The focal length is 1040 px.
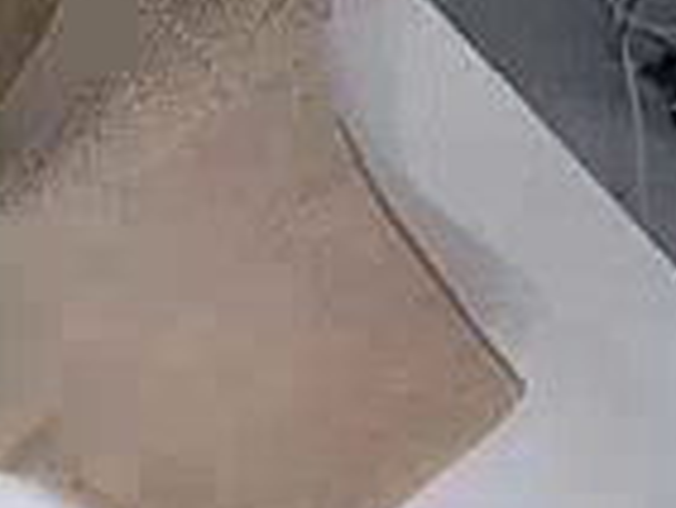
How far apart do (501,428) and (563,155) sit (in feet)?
0.512

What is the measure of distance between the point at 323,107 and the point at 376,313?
4.03 inches

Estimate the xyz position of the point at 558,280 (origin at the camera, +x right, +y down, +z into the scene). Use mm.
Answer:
(107, 12, 509)

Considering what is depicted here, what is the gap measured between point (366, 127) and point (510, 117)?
7.1 centimetres

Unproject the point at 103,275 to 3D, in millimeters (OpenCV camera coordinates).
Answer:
(-82, 7, 364)

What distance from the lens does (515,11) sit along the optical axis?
1476 millimetres

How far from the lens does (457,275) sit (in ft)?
1.558

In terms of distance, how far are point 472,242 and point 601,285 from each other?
9.5 cm

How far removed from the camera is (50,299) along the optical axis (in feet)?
1.178

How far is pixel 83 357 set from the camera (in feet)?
1.249

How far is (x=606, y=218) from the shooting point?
503 mm

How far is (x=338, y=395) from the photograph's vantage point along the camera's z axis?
1.470 feet

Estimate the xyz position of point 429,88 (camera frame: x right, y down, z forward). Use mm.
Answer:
(36, -66, 413)

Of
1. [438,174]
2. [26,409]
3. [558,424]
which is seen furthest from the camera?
[558,424]

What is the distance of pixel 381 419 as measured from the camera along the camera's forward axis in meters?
0.466

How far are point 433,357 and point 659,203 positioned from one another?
1478 millimetres

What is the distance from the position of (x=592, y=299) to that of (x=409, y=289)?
0.137 m

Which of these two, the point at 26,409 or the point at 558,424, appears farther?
the point at 558,424

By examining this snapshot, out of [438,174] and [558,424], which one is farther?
[558,424]

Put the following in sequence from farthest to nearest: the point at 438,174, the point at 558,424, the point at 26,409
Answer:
the point at 558,424, the point at 438,174, the point at 26,409

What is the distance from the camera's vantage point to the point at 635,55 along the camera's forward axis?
5.346ft

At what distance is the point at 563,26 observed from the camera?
153.2 centimetres
